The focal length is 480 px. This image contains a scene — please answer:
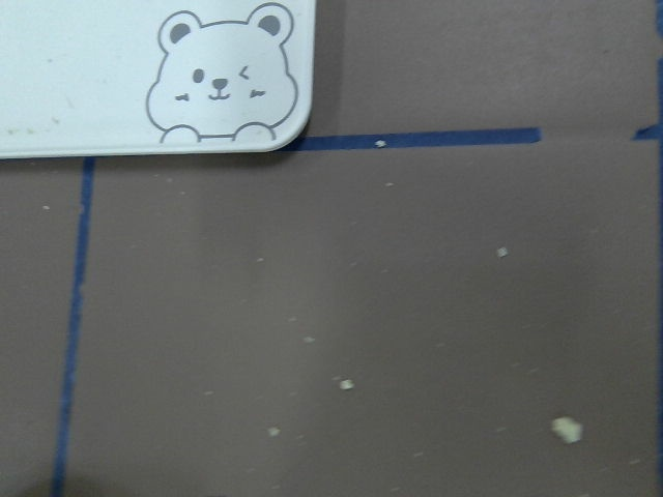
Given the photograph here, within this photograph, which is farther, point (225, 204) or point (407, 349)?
point (225, 204)

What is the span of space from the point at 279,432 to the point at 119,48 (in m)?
0.308

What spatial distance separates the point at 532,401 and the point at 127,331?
0.277m

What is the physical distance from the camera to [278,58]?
0.338 meters

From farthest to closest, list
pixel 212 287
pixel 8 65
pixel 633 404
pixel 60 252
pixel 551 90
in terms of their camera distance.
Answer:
1. pixel 8 65
2. pixel 60 252
3. pixel 212 287
4. pixel 551 90
5. pixel 633 404

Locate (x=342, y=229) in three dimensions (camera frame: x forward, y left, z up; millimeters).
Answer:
(321, -6, 12)

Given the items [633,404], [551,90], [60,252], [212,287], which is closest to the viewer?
[633,404]

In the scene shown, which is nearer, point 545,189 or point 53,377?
point 545,189

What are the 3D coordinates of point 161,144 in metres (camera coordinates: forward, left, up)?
(0.350, 0.125, 0.075)

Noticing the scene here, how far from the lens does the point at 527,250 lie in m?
0.297

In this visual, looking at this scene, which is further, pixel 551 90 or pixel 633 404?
pixel 551 90

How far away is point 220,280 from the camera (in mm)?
335

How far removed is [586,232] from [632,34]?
0.127 metres

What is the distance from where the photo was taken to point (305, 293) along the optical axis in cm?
32.2

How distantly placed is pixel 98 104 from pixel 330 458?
308 millimetres

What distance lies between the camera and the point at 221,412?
32.6 cm

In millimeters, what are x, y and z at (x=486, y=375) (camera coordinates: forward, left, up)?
(295, -95, -79)

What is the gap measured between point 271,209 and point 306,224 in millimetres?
27

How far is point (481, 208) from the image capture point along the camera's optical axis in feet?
0.999

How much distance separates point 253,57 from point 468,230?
7.63 inches

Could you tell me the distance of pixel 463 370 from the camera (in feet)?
0.978

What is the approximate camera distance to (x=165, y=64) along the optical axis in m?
0.357

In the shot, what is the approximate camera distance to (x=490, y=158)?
1.004 feet
